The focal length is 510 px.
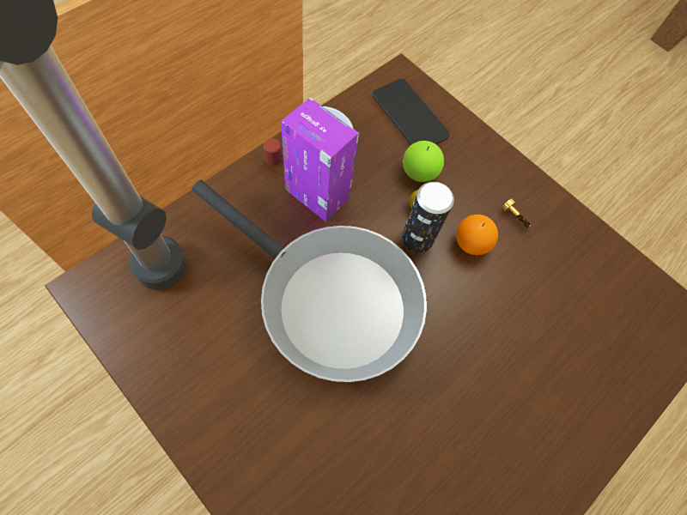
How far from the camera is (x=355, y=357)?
2.460 ft

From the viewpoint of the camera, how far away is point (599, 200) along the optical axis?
174.1 cm

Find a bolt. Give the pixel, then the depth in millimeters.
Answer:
(515,212), 860 millimeters

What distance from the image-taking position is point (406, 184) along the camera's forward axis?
2.916 feet

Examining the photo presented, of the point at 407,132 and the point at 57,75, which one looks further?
the point at 407,132

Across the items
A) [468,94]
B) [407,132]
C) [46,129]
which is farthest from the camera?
[468,94]

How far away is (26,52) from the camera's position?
0.37 m

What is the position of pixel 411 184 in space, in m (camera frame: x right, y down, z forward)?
(0.118, -0.126, 0.889)

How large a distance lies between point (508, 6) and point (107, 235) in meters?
1.81

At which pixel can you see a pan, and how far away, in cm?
[336,297], 78.7 cm

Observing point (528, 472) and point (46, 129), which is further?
point (528, 472)

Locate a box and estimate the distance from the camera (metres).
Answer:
[318,158], 0.710 metres

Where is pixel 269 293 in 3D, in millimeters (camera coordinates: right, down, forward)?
(-109, 53, 751)

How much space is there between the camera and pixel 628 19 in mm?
2137

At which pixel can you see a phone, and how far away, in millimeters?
(410, 112), 946 millimeters

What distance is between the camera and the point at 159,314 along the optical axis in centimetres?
76.1

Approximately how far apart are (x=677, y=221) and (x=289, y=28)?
1.42 m

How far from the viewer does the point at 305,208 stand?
85.5cm

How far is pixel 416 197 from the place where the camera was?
0.73 metres

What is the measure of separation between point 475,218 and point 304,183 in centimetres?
27.3

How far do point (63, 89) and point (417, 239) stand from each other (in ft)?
1.69
